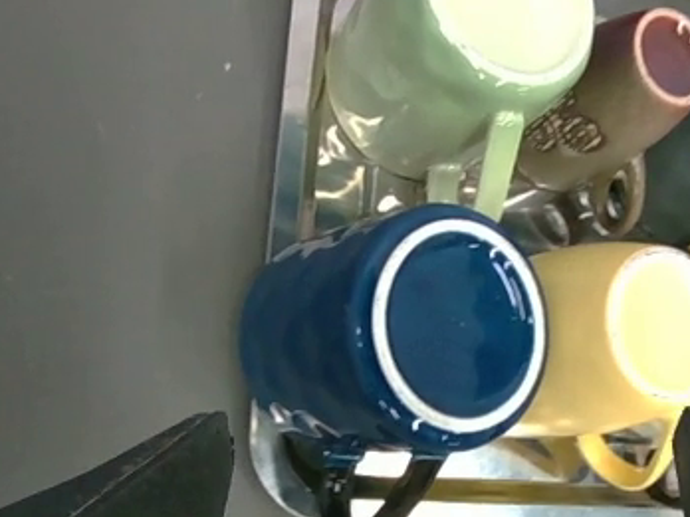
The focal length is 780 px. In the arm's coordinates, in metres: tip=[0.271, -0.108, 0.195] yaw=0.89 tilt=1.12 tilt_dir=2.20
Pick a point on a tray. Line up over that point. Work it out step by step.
Tray: pixel (502, 484)
Going straight down, the gripper lands at: (250, 454)
Offset right in the image: about 0.118 m
Offset up in the image: about -0.012 m
Image right, in the arm's axes = (cos(yaw), sin(yaw)) = (cos(0.89), sin(0.89)) = (0.629, 0.777)
Image up, in the arm's axes = (-sin(yaw), cos(yaw)) = (-0.777, 0.629)
Move = offset right * image right + offset up * image up = 0.118 * (0.629, 0.777) + (-0.012) * (-0.777, 0.629) = (0.084, 0.084) m
Target = tip + move = (0.271, -0.108) + (0.084, 0.084) = (0.355, -0.024) m
Length of the move = sqrt(0.084^2 + 0.084^2) = 0.119 m
Lined up before the move (within 0.02 m)? 0.119 >= 0.02, so no
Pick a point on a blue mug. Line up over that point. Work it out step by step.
Blue mug: pixel (391, 329)
Going straight down, the gripper lands at: (250, 454)
Offset right in the image: about 0.022 m
Offset up in the image: about 0.036 m
Image right, in the arm's axes = (cos(yaw), sin(yaw)) = (cos(0.89), sin(0.89)) = (0.629, 0.777)
Image up, in the arm's axes = (-sin(yaw), cos(yaw)) = (-0.777, 0.629)
Move = offset right * image right + offset up * image up = 0.022 * (0.629, 0.777) + 0.036 * (-0.777, 0.629) = (-0.014, 0.040) m
Target = tip + move = (0.271, -0.108) + (-0.014, 0.040) = (0.257, -0.068) m
Length of the move = sqrt((-0.014)^2 + 0.040^2) = 0.042 m
Lined up before the move (within 0.02 m)? 0.042 >= 0.02, so no
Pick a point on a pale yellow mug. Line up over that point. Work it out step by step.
Pale yellow mug: pixel (635, 310)
Going straight down, the gripper lands at: (250, 454)
Offset right in the image: about 0.110 m
Offset up in the image: about 0.048 m
Image right, in the arm's axes = (cos(yaw), sin(yaw)) = (cos(0.89), sin(0.89)) = (0.629, 0.777)
Image up, in the arm's axes = (-sin(yaw), cos(yaw)) = (-0.777, 0.629)
Move = offset right * image right + offset up * image up = 0.110 * (0.629, 0.777) + 0.048 * (-0.777, 0.629) = (0.032, 0.116) m
Target = tip + move = (0.271, -0.108) + (0.032, 0.116) = (0.303, 0.008) m
Length of the move = sqrt(0.032^2 + 0.116^2) = 0.120 m
Lined up before the move (within 0.02 m)? 0.120 >= 0.02, so no
